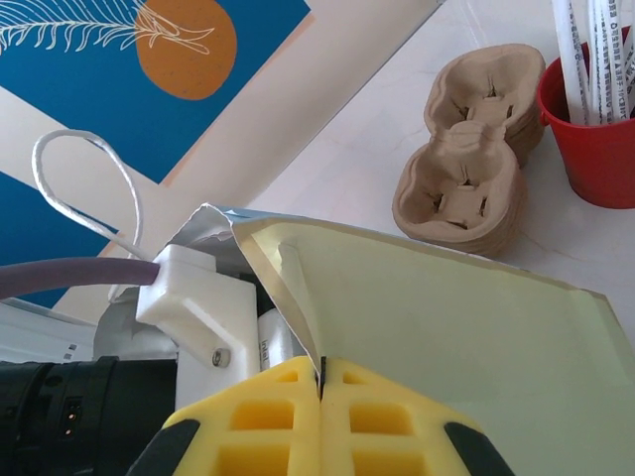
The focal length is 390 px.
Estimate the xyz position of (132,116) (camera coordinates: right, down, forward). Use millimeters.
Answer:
(-304, -202, 644)

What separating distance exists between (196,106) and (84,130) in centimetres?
18.3

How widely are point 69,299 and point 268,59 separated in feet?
1.994

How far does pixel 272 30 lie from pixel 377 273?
2.125ft

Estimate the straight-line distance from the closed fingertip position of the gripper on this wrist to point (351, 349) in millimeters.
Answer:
21

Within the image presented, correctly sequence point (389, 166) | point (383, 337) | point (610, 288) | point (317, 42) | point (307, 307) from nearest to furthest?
point (307, 307)
point (383, 337)
point (610, 288)
point (389, 166)
point (317, 42)

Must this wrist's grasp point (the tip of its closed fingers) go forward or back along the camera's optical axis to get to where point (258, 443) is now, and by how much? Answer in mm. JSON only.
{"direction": "back", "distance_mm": 36}

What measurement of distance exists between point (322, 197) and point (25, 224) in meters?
0.526

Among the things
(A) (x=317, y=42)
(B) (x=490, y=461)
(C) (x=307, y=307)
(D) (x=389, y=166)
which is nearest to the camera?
(B) (x=490, y=461)

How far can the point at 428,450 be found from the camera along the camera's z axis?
57mm

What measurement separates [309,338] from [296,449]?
0.116ft

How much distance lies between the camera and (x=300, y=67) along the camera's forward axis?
27.97 inches

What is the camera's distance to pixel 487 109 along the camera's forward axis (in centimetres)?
40.9

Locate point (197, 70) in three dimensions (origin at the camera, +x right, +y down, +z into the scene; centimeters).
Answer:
(-19.6, -27.8, 64.5)

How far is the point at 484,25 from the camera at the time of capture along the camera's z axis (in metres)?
0.561

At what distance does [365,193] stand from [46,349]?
21.13 inches

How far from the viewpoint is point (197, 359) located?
4.64 inches

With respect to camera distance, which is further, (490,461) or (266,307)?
(266,307)

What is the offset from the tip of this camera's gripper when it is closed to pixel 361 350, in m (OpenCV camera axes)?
(0.012, 0.000, 0.021)

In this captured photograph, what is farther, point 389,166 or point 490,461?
point 389,166

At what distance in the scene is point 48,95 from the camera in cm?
58.3

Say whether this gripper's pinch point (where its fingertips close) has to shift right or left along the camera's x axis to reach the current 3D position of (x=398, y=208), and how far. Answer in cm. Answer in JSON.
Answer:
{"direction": "right", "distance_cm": 7.8}

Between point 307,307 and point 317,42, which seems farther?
point 317,42

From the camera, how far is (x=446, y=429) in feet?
0.200

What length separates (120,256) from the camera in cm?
77.9

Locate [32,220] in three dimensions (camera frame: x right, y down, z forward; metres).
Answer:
(-0.497, -0.031, 0.677)

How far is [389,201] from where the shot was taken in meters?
0.516
